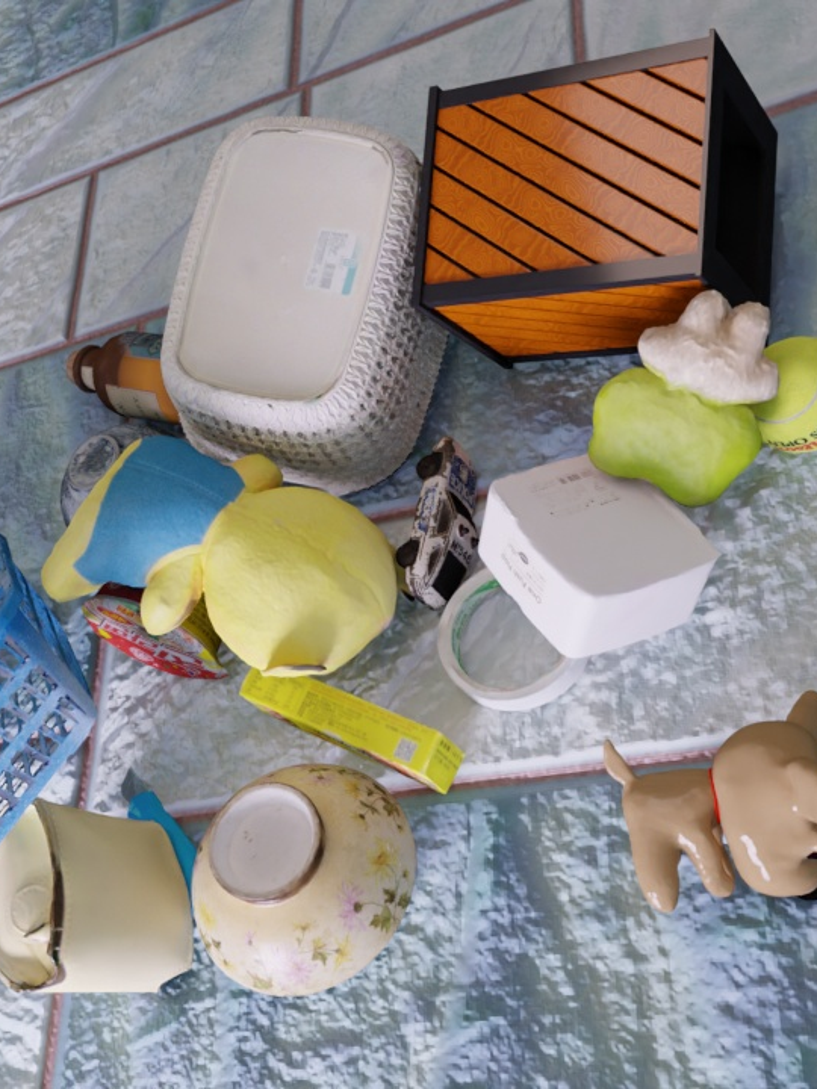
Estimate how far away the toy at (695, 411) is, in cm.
76.4
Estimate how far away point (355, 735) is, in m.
0.846
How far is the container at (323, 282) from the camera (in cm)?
93.6
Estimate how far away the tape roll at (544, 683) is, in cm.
84.0
